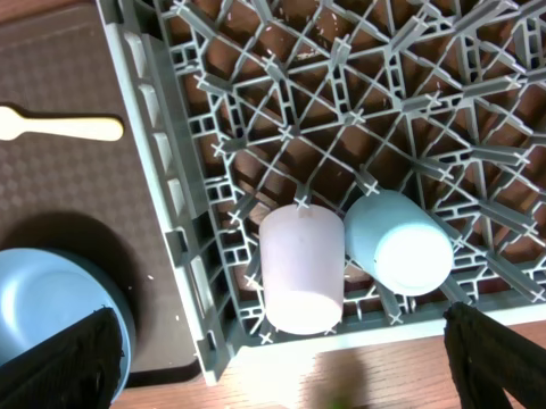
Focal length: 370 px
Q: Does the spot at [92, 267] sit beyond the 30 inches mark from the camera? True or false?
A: False
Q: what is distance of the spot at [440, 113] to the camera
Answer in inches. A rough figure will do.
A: 13 inches
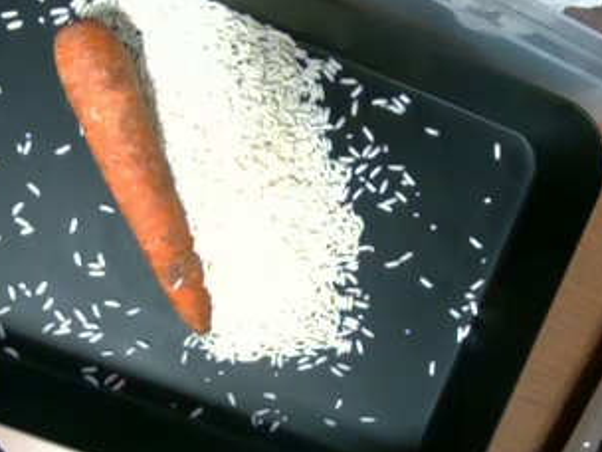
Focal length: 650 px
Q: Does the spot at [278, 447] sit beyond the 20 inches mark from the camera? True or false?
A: False
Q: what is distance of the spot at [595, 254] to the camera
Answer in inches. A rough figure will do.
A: 11 inches
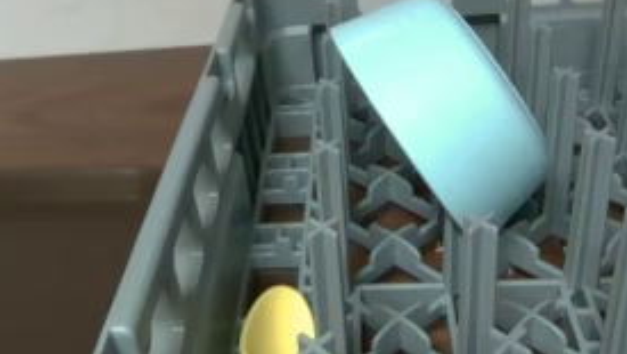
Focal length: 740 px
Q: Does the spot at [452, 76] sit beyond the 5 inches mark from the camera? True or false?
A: True
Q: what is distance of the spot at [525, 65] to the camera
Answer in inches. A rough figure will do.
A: 18 inches
